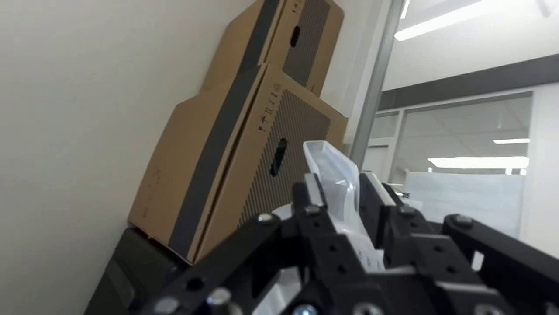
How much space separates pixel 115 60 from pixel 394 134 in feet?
8.548

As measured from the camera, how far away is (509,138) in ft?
7.381

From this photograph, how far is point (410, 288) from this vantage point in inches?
3.54

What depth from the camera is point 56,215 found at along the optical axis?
97.3 cm

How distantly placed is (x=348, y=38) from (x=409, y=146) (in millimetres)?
1982

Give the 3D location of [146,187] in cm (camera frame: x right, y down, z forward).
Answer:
(-44.2, 9.9, 106.7)

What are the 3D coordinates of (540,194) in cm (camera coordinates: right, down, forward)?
(157.5, 22.2, 193.8)

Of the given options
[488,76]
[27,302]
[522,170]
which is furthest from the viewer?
[488,76]

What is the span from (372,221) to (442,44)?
115.33 inches

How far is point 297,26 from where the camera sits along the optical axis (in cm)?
97.0

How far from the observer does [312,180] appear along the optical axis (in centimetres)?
15.9

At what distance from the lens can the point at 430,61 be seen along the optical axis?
2.669 m

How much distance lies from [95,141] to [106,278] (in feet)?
1.440

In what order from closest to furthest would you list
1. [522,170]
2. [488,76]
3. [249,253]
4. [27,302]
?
[249,253] → [27,302] → [522,170] → [488,76]

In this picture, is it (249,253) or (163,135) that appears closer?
(249,253)

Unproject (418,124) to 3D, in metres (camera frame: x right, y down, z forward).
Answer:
(1.255, -0.309, 2.899)

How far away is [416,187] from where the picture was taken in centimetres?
267.2

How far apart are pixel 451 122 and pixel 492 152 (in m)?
0.438

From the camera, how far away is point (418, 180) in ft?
8.806

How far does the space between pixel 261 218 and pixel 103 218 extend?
3.634ft

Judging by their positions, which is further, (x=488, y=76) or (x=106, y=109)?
(x=488, y=76)

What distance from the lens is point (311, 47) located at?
1.021 m

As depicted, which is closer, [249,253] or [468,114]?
[249,253]
